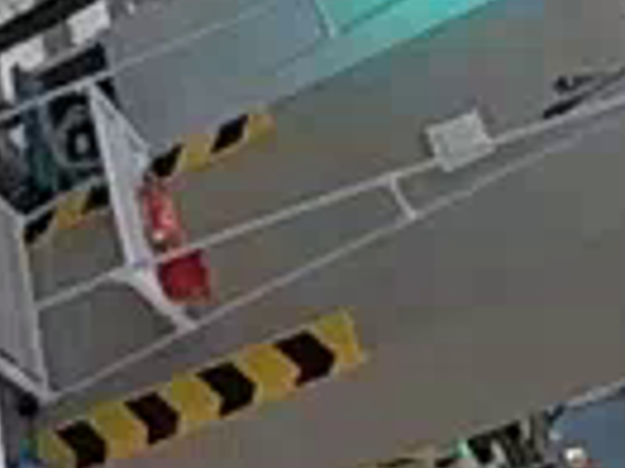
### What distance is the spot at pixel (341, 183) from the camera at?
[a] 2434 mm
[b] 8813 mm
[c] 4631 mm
a

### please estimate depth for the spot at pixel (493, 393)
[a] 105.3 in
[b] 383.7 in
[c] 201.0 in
a

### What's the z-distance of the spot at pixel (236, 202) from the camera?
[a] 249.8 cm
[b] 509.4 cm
a

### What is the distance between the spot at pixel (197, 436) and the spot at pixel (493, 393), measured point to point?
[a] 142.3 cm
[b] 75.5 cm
b

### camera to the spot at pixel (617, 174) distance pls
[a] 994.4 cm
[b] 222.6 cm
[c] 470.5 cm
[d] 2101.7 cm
b

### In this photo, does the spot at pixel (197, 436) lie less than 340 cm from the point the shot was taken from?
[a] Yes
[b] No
a

